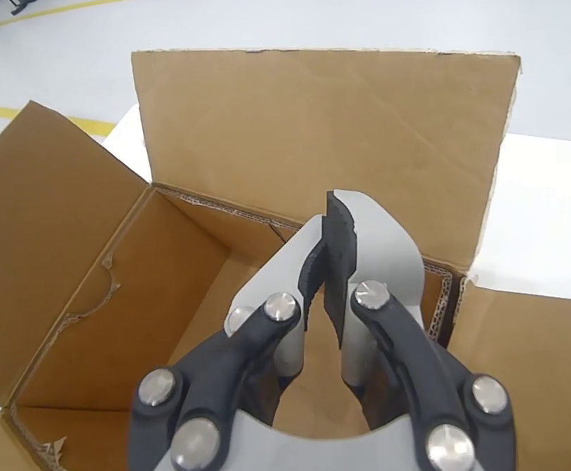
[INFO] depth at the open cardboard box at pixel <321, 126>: 22 cm
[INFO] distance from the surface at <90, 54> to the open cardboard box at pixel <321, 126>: 315 cm
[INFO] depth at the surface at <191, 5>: 239 cm
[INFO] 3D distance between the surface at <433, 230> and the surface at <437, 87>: 8 cm
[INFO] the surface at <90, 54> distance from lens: 265 cm
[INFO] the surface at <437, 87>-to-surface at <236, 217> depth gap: 14 cm
